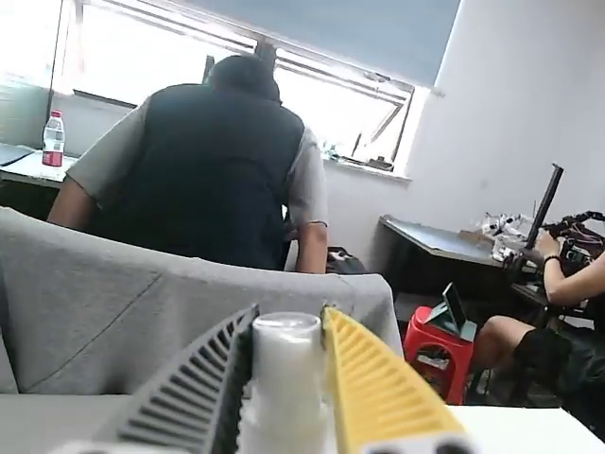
The photo places pixel <322, 107> at a depth of 2.55 m.
The camera sees pixel <575, 93> at a depth of 2.83 m.
Comparing how far pixel <487, 192> and pixel <66, 29> are from the camera, the nearer is pixel <66, 29>.
The distance between the lens and pixel <389, 118> is 2.65 m.
Measured from the camera, pixel <111, 61> is 2.21 m away.
In camera coordinates, pixel <10, 235> has a depth of 0.43 m.
